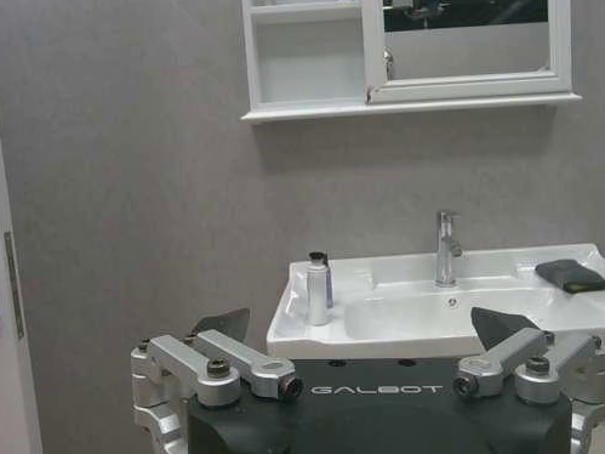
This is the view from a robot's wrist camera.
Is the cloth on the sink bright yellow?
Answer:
No, the cloth on the sink is dark grey.
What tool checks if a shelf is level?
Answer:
A spirit level
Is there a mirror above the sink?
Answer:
Yes, there is
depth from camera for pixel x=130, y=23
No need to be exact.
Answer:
Somewhere near 1.17 metres.
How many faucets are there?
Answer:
Just one
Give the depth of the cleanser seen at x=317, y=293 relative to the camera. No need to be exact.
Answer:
0.96 metres from the camera.
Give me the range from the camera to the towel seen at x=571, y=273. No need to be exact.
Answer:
It's roughly 1.06 metres from the lens.
